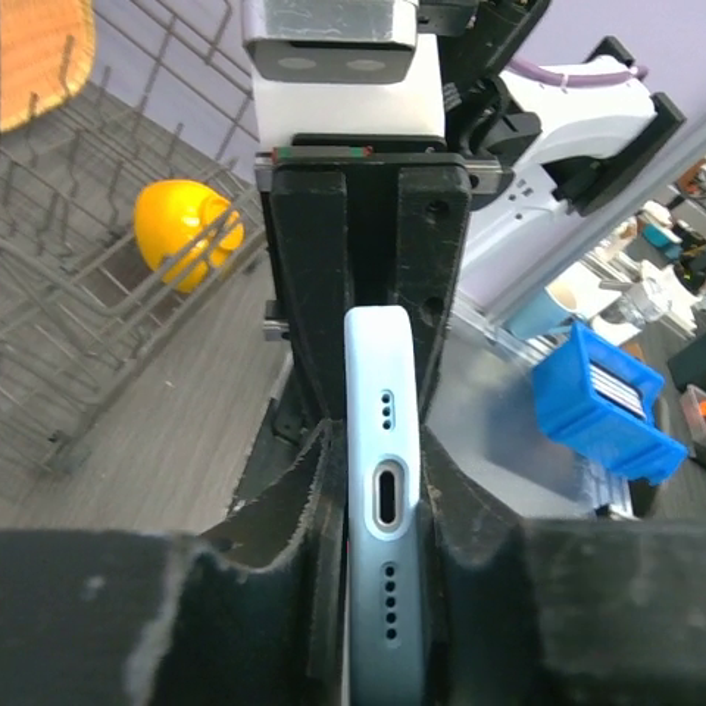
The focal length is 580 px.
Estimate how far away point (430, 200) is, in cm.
17.4
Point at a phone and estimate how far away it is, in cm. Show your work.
Location: (384, 572)
Opposite edges: (348, 506), (417, 505)
Size in the image = √((417 − 348)² + (506 − 505)²) = 69 px
Actual size ≈ 1.1 cm
Depth = focal length × actual size / size in the image = 580 × 1.1 / 69 = 9.2 cm
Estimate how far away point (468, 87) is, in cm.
24.1
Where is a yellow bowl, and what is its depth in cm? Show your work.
Location: (175, 209)
Opposite edges: (146, 262), (215, 193)
Size in the image = √((215 − 146)² + (262 − 193)²) = 98 px
Actual size ≈ 9.0 cm
Depth = focal length × actual size / size in the image = 580 × 9.0 / 98 = 53.3 cm
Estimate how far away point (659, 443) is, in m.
0.830
